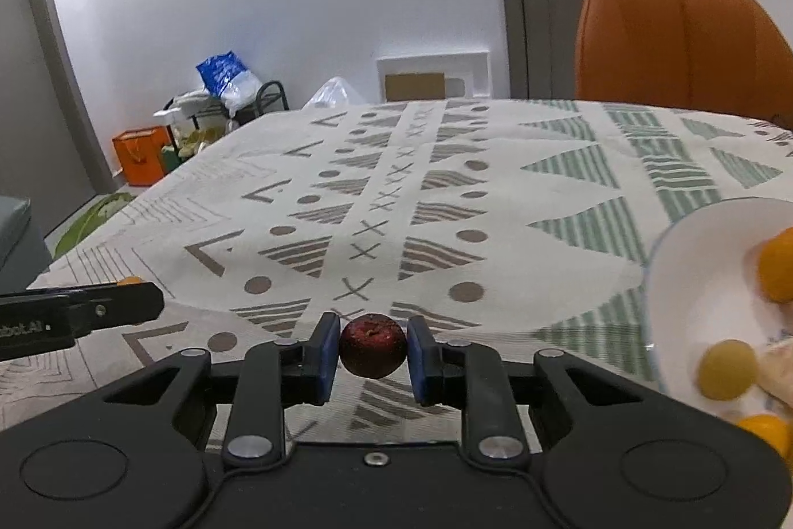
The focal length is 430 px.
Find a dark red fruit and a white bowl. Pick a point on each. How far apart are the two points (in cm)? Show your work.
Dark red fruit: pixel (372, 345), depth ≈ 11.5 cm
White bowl: pixel (677, 267), depth ≈ 16.3 cm
Offset across the image ≈ 14.2 cm
Depth offset = 16.3 - 11.5 = 4.8 cm
Straight-line distance = √(offset across the image² + depth offset²) = √(14.2² + 4.8²) = 15.0 cm
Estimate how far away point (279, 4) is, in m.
1.673
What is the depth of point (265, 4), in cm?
169.1
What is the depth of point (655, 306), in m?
0.143
